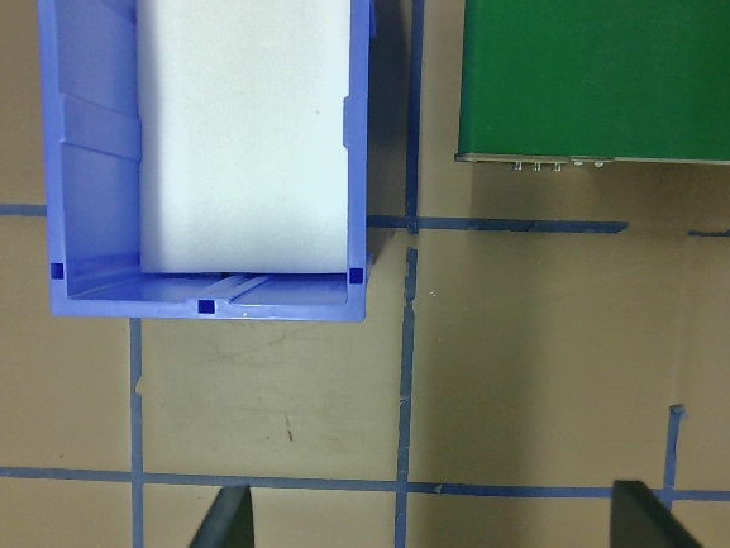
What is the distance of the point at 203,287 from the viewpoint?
0.436 meters

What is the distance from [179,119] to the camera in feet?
1.521

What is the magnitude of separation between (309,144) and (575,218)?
228 mm

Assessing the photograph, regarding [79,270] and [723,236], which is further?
[723,236]

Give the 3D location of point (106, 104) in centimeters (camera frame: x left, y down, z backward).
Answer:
(18.1, -11.9, -42.0)

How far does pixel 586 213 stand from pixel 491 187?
83mm

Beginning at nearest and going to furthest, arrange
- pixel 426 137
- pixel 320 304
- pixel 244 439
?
pixel 320 304 → pixel 426 137 → pixel 244 439

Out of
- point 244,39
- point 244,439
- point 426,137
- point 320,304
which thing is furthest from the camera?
point 244,439

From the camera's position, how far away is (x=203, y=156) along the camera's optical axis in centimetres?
46.6

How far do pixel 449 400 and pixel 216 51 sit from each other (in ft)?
1.125

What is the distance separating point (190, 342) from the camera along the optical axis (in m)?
0.515

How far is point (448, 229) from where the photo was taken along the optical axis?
494 millimetres

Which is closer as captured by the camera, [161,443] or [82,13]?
[82,13]

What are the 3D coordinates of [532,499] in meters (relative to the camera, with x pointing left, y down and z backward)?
(-0.149, 0.201, -0.514)

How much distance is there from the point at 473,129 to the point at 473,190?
81mm

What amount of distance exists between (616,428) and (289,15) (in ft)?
1.431

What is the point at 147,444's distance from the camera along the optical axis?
0.527 metres

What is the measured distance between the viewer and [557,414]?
50.5 cm

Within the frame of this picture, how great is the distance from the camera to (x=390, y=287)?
1.646ft

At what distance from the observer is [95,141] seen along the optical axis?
402 mm

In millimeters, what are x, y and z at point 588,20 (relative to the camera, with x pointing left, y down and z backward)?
(-156, -177, -408)

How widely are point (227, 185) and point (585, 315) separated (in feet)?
1.039

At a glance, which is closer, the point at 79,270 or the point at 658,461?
the point at 79,270
